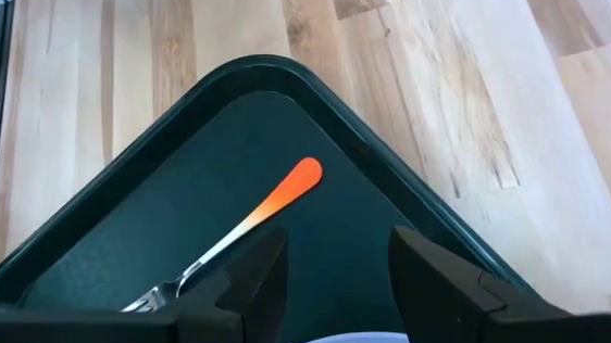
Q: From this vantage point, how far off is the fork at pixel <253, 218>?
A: Looks like 265 millimeters.
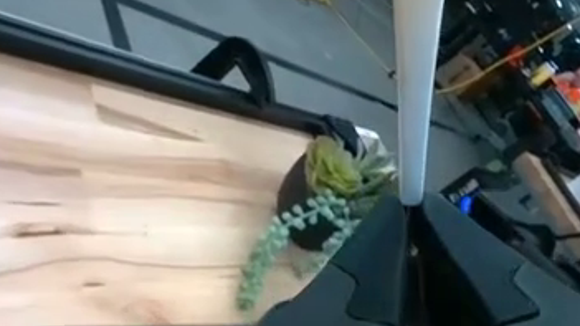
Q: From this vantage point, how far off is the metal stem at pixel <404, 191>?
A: Looks like 102 millimeters.
